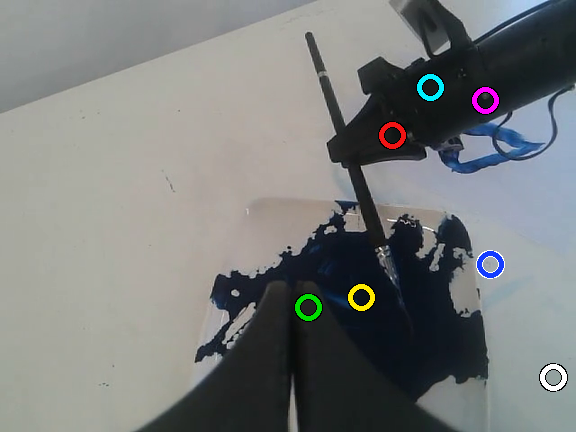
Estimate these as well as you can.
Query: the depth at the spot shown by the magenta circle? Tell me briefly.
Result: The spot shown by the magenta circle sits about 29.6 cm away.
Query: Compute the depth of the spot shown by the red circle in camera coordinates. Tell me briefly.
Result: I'd say 33.2 cm.
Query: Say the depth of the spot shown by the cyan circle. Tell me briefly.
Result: Roughly 31.1 cm from the viewpoint.
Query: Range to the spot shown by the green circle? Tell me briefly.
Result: 9.9 cm, roughly.
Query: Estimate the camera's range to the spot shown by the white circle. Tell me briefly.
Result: Somewhere near 36.2 cm.
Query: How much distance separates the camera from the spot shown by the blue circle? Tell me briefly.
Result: I'd estimate 42.9 cm.
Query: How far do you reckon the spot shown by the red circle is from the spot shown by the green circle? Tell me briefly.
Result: Straight line: 25.4 cm.
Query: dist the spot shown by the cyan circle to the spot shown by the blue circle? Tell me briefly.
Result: Around 20.7 cm.
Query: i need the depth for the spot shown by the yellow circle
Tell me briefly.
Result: Somewhere near 41.7 cm.
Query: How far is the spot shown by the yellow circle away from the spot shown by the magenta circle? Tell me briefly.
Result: About 20.9 cm apart.
